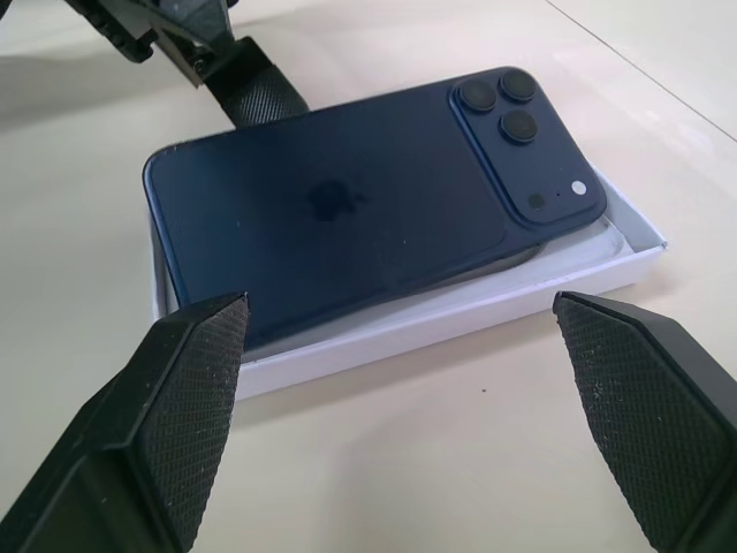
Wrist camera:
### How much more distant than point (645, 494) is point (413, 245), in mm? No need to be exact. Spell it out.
Ninety-six millimetres.

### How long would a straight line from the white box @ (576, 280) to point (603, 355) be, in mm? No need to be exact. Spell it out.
One hundred five millimetres.

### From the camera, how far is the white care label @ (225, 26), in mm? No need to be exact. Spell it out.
No white care label in this image.

